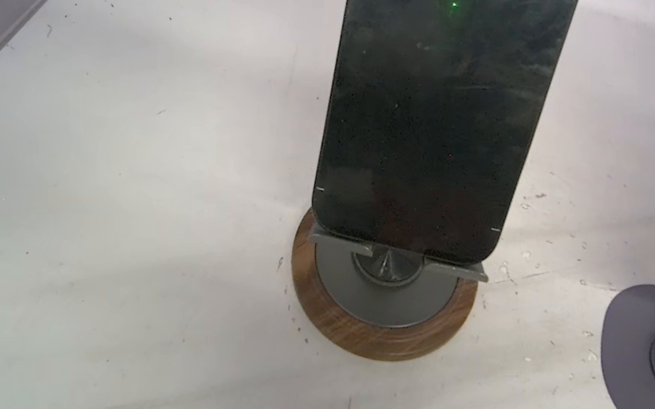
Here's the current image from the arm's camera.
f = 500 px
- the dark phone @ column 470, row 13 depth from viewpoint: 159 millimeters.
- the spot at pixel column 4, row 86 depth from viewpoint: 304 millimeters.
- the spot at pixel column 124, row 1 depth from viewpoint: 350 millimeters.
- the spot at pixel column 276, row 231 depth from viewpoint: 265 millimeters.
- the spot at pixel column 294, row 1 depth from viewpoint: 363 millimeters.
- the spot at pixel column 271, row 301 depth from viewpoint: 246 millimeters.
